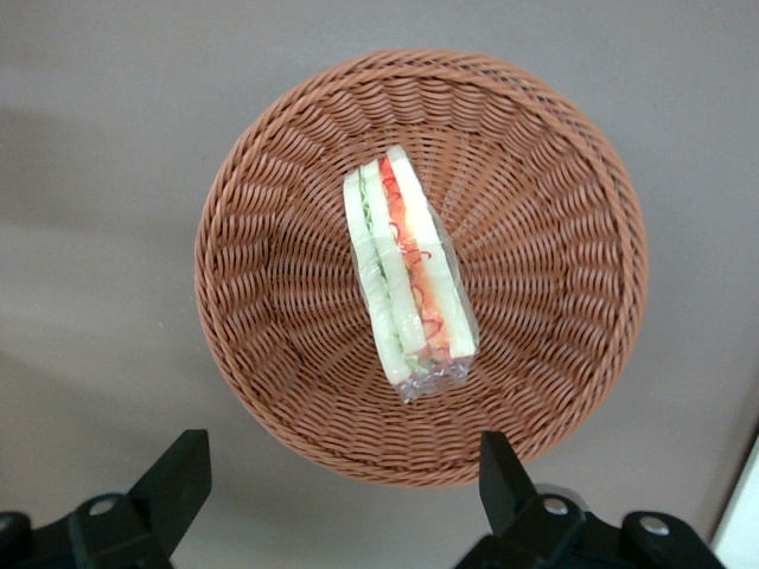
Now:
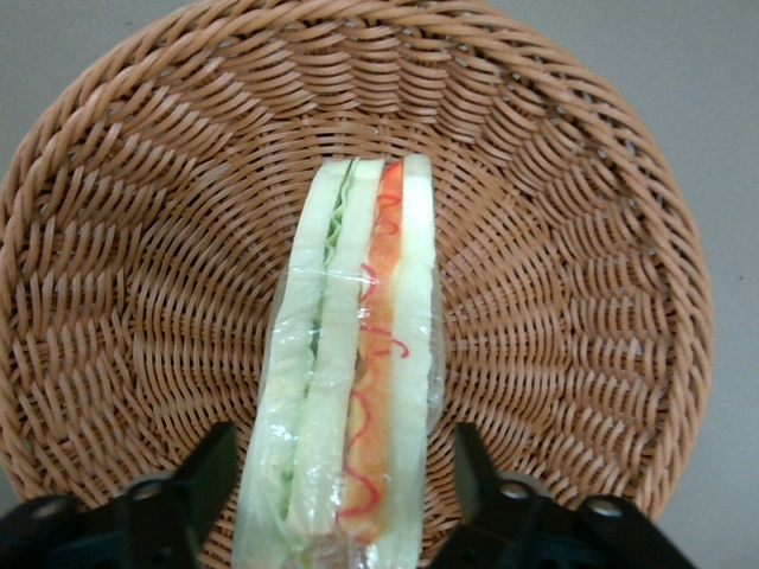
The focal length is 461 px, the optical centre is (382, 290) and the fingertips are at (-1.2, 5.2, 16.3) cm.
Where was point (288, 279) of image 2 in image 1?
[355, 249]
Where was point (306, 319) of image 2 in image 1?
[373, 263]
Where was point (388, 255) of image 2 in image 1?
[399, 211]
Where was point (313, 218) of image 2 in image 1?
[353, 212]
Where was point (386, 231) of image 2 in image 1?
[394, 199]
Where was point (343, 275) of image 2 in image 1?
[381, 233]
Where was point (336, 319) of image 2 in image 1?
[387, 255]
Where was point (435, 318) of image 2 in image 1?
[440, 231]
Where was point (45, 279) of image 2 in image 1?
[233, 314]
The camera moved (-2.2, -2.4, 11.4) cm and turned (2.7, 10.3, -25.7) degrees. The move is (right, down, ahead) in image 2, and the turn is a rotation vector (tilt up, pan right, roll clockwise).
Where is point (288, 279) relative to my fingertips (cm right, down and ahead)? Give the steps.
Same point in image 1: (355, 249)
Lens distortion: small
Corrected for the turn = (355, 249) rotated by (-2.7, -10.3, 25.7) degrees = (289, 243)
Disparity in y = 243 − 279 = -36 px
Pixels from centre = 243 − 290 = -47 px
Depth = (focal length × move down − pixels from centre × move ahead) ÷ disparity = (461 × (-2.4) − (-47) × 11.4) ÷ (-36) = (-1106.4 − (-535.8)) ÷ (-36) = -570.6 ÷ (-36) = 15.9 cm
Right of the camera = (x − centre x) × depth ÷ focal length = (288 − 382) × 15.9 ÷ 461 = -3.2 cm
Down from the camera = (y − centre y) × depth ÷ focal length = (279 − 290) × 15.9 ÷ 461 = -0.4 cm
Offset = (right, down, depth) − fingertips = (-3.2, -0.4, 15.9) − (-1.2, 5.2, 16.3) = (-2.0, -5.6, -0.4) cm
Would the fingertips close on that exact spot? no
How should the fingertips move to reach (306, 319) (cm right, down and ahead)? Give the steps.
Same point in image 1: (373, 263)
Lens distortion: small
Corrected for the turn = (373, 263) rotated by (-2.7, -10.3, 25.7) degrees = (300, 264)
Disparity in y = 264 − 319 = -55 px
Pixels from centre = 264 − 290 = -26 px
Depth = (focal length × move down − pixels from centre × move ahead) ÷ disparity = (461 × (-2.4) − (-26) × 11.4) ÷ (-55) = (-1106.4 − (-296.4)) ÷ (-55) = -810 ÷ (-55) = 14.7 cm
Right of the camera = (x − centre x) × depth ÷ focal length = (306 − 382) × 14.7 ÷ 461 = -2.4 cm
Down from the camera = (y − centre y) × depth ÷ focal length = (319 − 290) × 14.7 ÷ 461 = 0.9 cm
Offset = (right, down, depth) − fingertips = (-2.4, 0.9, 14.7) − (-1.2, 5.2, 16.3) = (-1.2, -4.3, -1.6) cm
Would the fingertips close on that exact spot? no
